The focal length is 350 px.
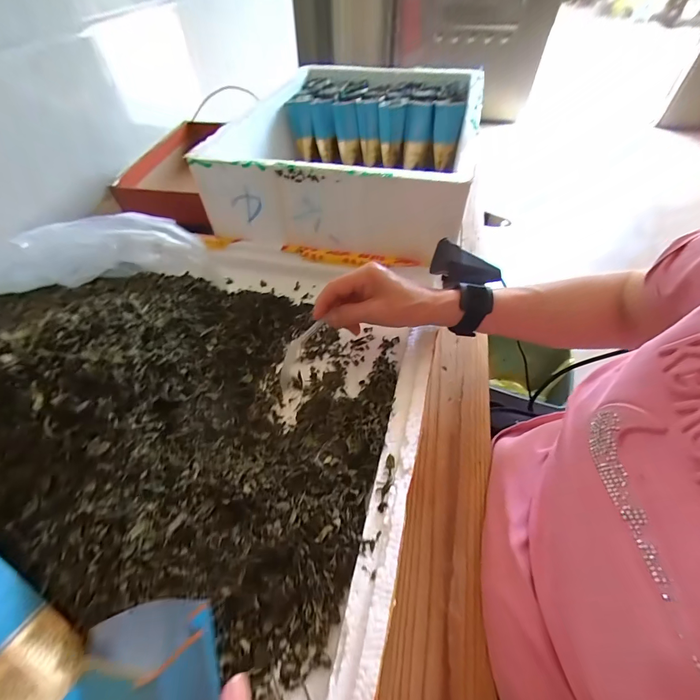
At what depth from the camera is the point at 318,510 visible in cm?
28.2

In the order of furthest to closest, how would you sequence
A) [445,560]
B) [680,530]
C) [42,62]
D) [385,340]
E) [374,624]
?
[42,62], [385,340], [445,560], [374,624], [680,530]

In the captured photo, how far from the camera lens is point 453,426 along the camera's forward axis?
386mm

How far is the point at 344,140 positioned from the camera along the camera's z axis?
2.256 ft

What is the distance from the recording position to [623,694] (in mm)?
158

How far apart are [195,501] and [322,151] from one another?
27.09 inches

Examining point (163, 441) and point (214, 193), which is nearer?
point (163, 441)

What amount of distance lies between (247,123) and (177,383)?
469mm

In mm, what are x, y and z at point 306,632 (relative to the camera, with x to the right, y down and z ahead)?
(-32, 205, 254)

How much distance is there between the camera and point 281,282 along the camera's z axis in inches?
19.96

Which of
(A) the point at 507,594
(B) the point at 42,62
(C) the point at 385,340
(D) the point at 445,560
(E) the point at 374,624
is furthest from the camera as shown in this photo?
(B) the point at 42,62

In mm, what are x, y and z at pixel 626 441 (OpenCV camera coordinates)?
(154, 51, 195)

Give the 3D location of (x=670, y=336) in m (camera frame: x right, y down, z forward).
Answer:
(0.183, -0.008, 0.200)

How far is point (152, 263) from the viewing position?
404 millimetres

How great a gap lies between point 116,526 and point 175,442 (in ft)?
0.281

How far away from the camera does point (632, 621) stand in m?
0.161

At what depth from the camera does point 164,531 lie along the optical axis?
0.253 metres

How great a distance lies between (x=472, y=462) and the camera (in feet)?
1.187

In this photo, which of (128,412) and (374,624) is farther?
(128,412)

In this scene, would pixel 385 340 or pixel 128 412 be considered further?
pixel 385 340

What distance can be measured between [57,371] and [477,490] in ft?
1.213

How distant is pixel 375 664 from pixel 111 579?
0.594ft

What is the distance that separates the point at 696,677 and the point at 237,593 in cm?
25.7
